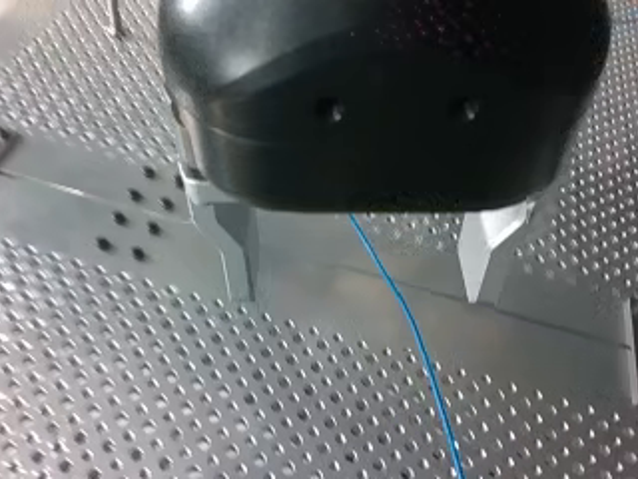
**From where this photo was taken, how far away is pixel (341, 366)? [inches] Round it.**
18 inches

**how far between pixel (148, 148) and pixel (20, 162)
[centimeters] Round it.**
11 centimeters

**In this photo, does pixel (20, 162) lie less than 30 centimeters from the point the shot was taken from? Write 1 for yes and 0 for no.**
0

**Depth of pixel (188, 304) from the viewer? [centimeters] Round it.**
48 centimeters

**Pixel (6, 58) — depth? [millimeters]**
644 millimeters

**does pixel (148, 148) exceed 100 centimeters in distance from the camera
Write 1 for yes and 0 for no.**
0

